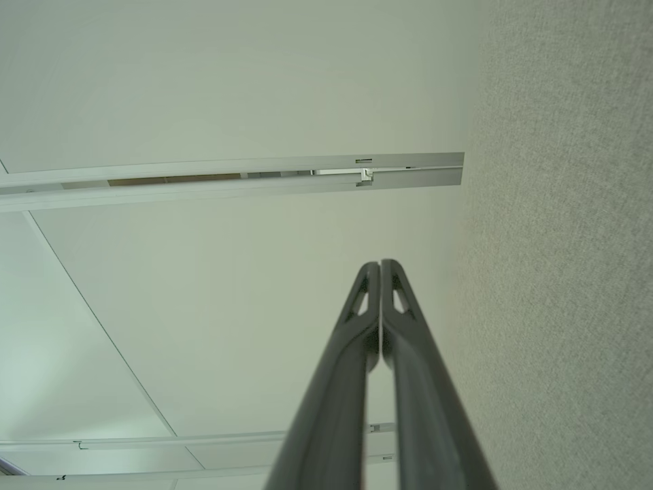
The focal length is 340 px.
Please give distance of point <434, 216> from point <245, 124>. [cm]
Approximately 45 centimeters
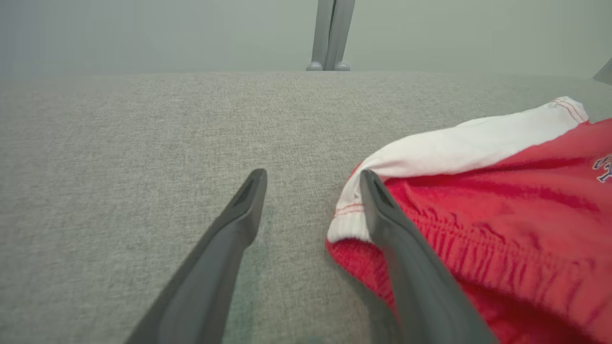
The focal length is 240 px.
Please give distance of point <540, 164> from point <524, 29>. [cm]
Approximately 68 centimeters
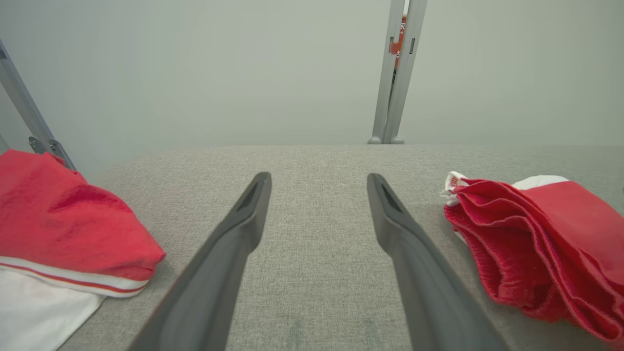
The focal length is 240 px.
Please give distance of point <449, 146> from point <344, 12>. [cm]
Approximately 37 centimeters
